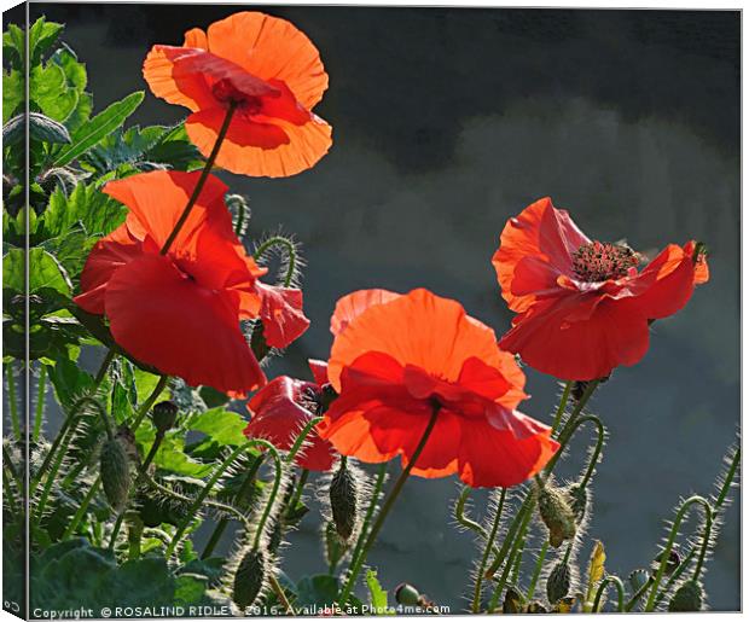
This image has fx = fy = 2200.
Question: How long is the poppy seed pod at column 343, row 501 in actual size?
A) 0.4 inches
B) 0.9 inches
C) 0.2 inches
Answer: B

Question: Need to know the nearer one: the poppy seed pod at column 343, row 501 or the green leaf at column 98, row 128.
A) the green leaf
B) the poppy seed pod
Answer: B

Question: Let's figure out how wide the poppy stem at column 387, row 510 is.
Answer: 0.1 inches

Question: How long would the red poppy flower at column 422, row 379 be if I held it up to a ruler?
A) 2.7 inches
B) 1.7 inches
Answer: A

